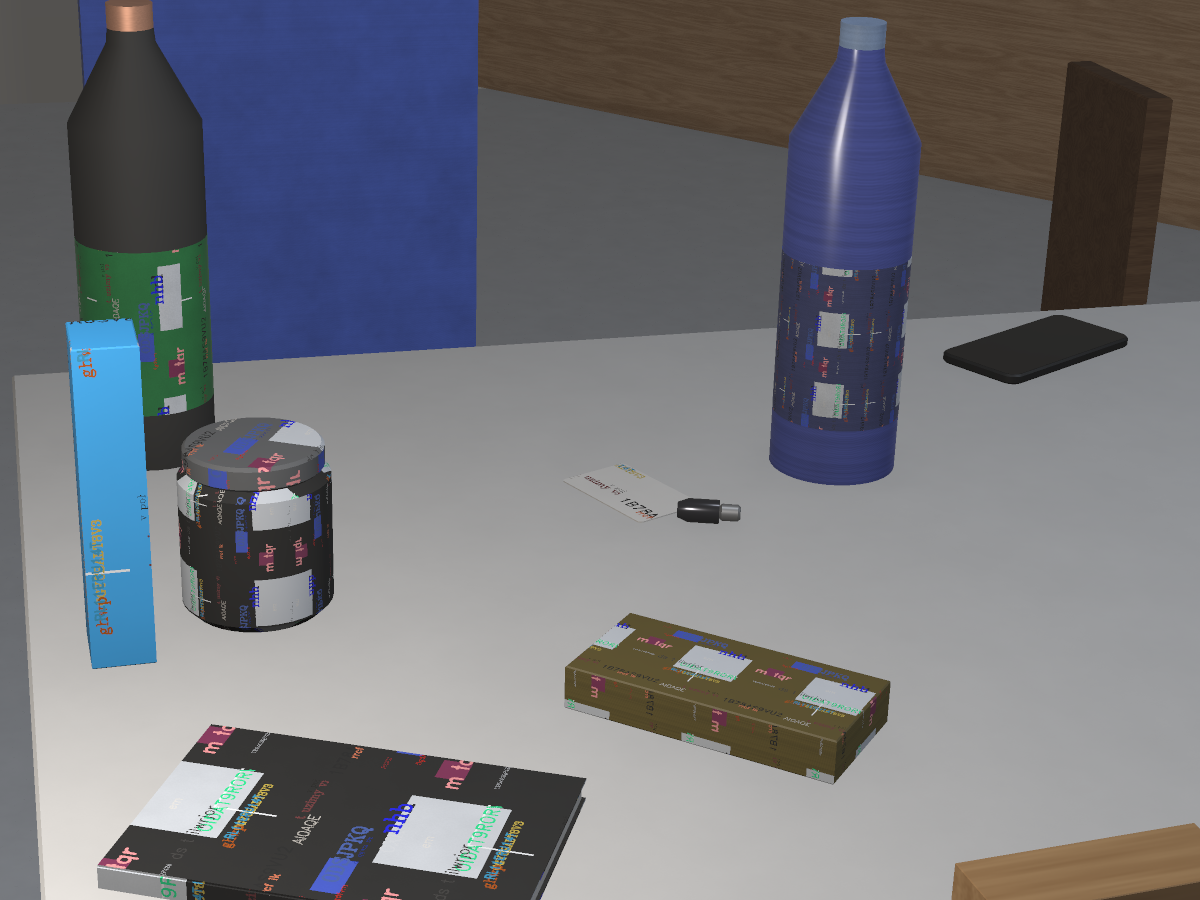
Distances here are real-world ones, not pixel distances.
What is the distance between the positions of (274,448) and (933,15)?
4.053 m

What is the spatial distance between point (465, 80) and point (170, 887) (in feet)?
6.360

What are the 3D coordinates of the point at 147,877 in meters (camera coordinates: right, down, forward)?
(-0.211, 0.199, 1.015)

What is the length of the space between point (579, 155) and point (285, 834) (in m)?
4.331

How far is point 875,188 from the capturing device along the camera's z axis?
4.655ft

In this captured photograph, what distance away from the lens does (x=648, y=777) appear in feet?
3.710

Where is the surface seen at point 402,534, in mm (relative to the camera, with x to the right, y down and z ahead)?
(-127, 54, 1402)

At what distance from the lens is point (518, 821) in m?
1.065

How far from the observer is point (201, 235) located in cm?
145.8

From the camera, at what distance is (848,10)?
519.1 cm

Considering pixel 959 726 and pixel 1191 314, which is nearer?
pixel 959 726

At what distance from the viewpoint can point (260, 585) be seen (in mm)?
1252

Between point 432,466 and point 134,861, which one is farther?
point 432,466

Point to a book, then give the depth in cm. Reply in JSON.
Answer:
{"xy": [341, 825], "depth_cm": 105.7}

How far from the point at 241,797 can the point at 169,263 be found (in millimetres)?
478

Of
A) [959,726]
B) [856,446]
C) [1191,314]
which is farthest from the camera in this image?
[1191,314]

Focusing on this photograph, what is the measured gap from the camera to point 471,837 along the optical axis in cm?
105.1

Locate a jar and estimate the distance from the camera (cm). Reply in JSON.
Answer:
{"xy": [255, 524], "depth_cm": 123.7}

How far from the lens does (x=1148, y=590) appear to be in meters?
1.356
